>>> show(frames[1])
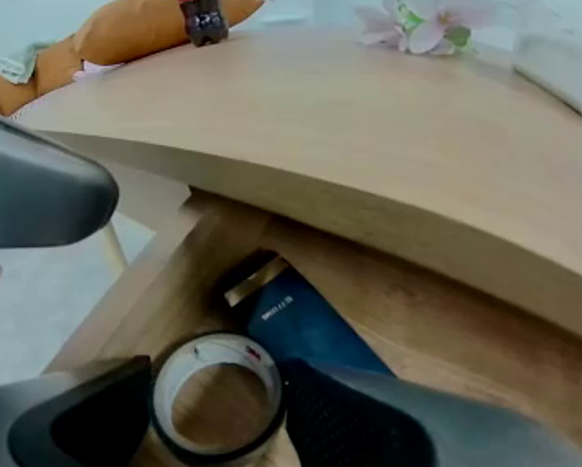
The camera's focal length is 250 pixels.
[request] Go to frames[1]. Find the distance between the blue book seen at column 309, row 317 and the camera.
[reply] 4.7 inches.
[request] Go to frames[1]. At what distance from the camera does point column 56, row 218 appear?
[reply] 1.8 inches.
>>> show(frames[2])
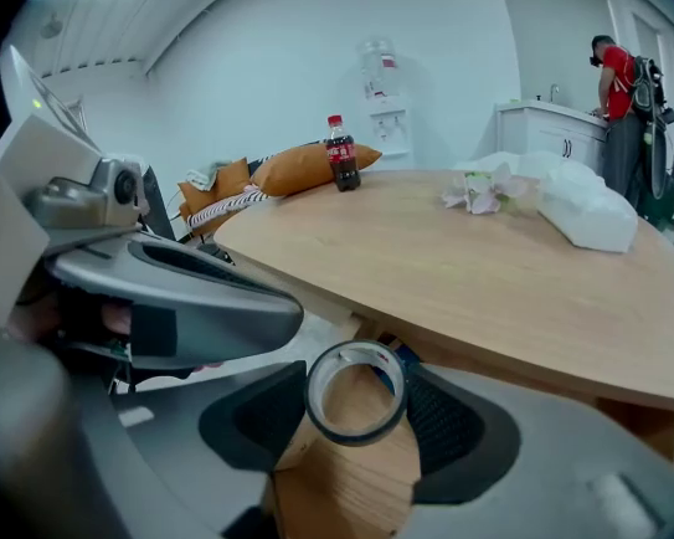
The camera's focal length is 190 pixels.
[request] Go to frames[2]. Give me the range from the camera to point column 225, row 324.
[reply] 2.8 inches.
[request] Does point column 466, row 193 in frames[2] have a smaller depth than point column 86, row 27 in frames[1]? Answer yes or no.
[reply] Yes.
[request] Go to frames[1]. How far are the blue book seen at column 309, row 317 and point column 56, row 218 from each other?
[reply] 4.3 inches.
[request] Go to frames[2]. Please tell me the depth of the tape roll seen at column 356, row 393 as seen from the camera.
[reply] 6.8 inches.
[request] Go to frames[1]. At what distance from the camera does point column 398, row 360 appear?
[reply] 4.8 inches.
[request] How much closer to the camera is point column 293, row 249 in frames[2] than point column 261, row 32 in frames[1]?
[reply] 4.7 inches.
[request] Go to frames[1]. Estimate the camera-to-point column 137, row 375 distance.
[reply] 2.7 inches.
